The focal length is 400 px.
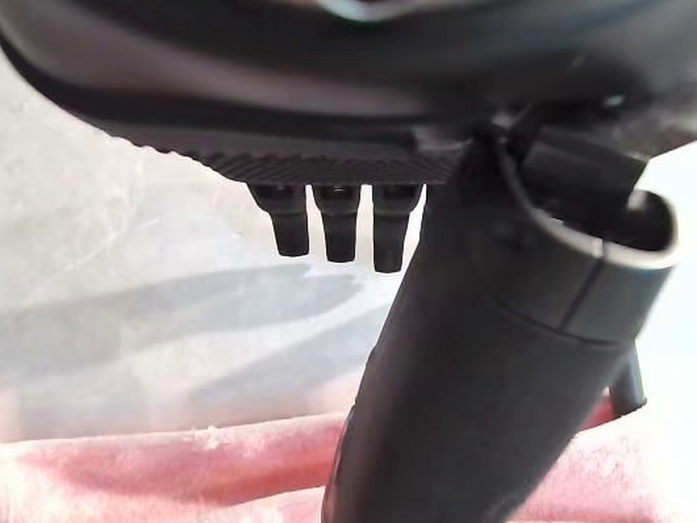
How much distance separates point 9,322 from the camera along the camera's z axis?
0.718 ft

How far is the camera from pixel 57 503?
18.3cm

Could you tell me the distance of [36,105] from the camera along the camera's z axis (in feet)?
0.727

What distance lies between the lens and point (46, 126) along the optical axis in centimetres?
22.2

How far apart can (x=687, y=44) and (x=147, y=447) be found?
0.222 metres

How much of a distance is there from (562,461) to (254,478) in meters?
0.139

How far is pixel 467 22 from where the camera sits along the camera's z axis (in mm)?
41

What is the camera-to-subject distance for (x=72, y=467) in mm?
187

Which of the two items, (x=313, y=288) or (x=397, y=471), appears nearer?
(x=397, y=471)

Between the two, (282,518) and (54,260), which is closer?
(282,518)

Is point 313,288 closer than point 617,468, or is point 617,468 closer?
point 617,468

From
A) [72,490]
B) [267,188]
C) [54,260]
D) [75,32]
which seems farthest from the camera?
[54,260]

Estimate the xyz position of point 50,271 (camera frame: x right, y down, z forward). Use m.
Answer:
(-0.156, 0.006, 0.220)

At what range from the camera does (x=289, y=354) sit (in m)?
0.222

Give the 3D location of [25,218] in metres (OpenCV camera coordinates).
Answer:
(-0.167, -0.022, 0.221)

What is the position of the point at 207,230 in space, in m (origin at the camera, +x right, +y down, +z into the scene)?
(-0.077, -0.017, 0.225)

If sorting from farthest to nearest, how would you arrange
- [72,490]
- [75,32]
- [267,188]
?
[72,490] → [267,188] → [75,32]

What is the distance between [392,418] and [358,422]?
11 mm

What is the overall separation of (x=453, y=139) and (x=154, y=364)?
0.706ft

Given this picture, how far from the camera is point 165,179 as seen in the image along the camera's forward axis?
22.5cm

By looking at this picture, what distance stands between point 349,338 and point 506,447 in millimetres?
173

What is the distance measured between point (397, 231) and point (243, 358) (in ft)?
0.375

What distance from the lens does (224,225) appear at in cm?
22.6
